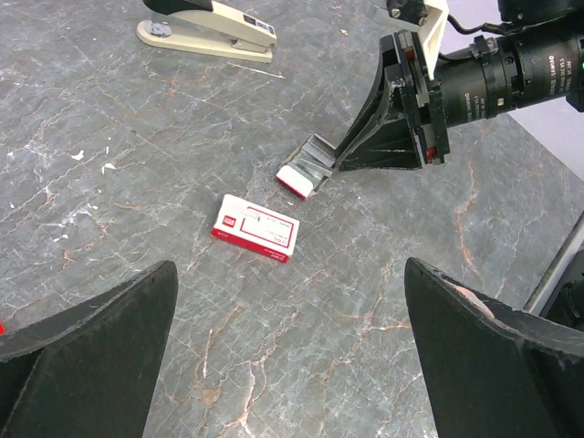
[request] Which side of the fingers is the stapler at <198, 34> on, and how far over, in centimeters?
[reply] Probably 10.4 centimeters left.
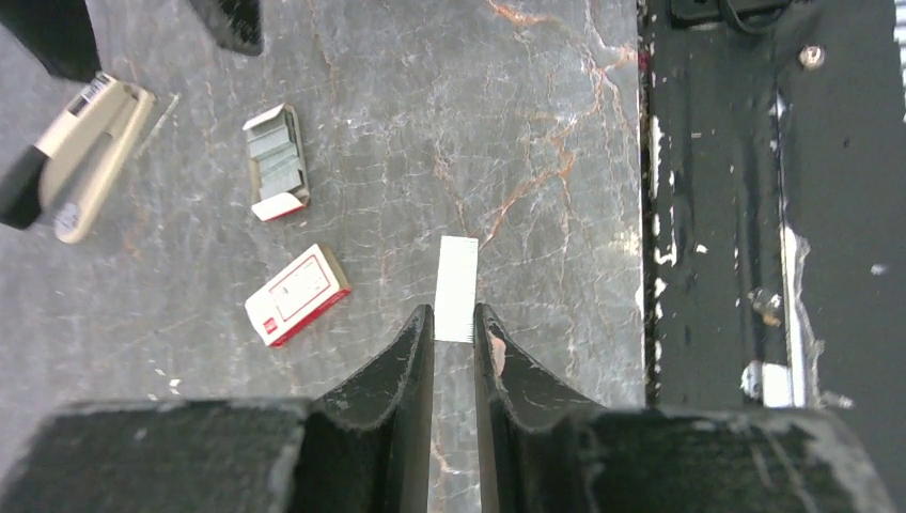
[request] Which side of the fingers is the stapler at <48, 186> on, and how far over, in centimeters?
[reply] Probably 32.9 centimeters left.
